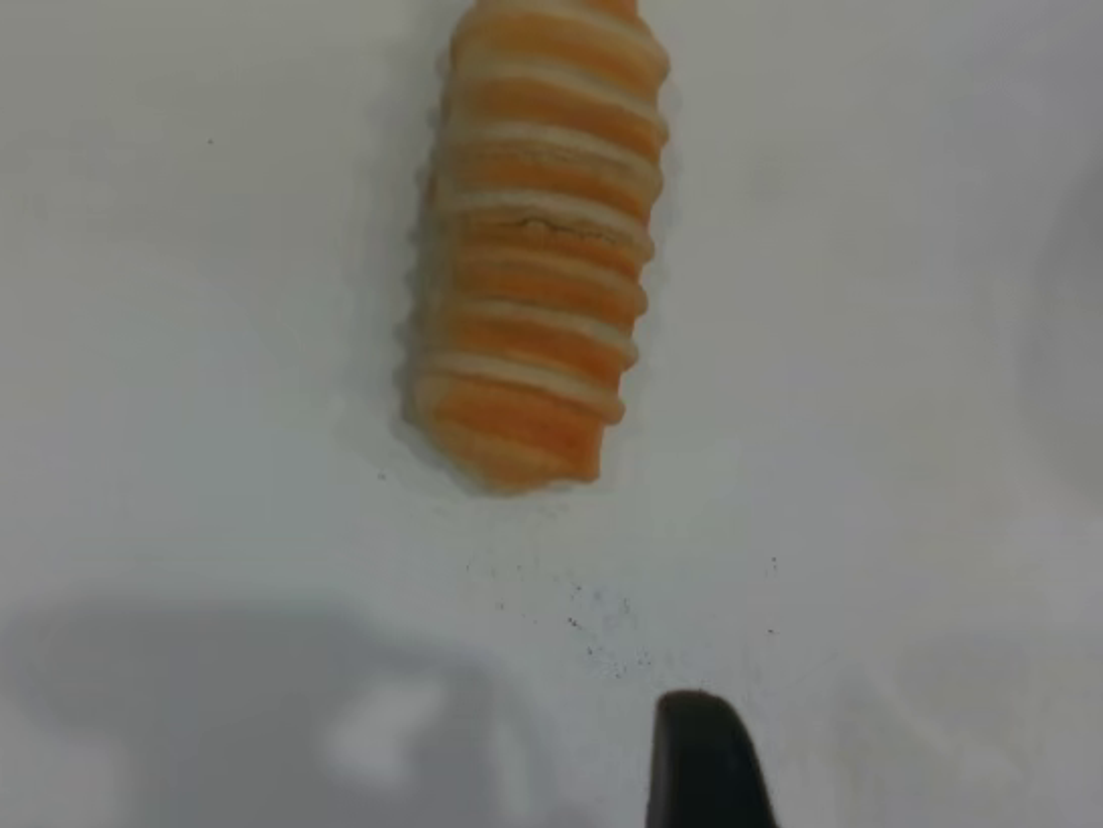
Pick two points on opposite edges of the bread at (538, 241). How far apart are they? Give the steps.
True size ≈ 6.0 cm
Edges: (432, 228), (650, 256)
Size in the image = √((650 − 432)² + (256 − 228)²) = 220 px
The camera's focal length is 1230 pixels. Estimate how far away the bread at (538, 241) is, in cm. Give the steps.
Distance = focal length × true size ÷ size in the image = 1230 × 6.0 ÷ 220 = 33.5 cm
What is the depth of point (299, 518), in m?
0.339
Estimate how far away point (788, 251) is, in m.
0.379
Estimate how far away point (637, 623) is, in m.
0.352
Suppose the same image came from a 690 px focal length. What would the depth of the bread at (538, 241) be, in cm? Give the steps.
Distance = focal length × true size ÷ size in the image = 690 × 6.0 ÷ 220 = 18.8 cm
